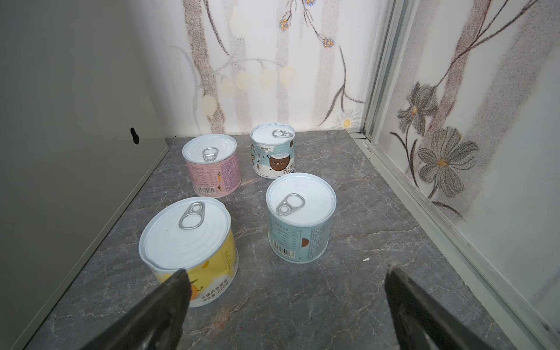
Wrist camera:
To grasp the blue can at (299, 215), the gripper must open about six centimetres.
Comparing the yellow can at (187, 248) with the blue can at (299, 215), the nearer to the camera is the yellow can.
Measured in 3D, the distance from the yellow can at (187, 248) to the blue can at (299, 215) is ten centimetres.
